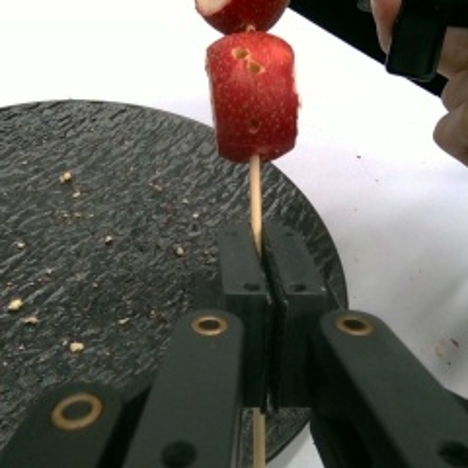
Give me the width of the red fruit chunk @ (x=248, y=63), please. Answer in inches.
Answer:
It measures about 0.8 inches.
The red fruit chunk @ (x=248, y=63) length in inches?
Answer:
Around 1.1 inches, longest side.
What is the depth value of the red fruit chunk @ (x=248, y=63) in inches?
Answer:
Roughly 3.6 inches from the viewpoint.
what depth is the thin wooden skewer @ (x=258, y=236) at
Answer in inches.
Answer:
It's roughly 4.1 inches from the lens.
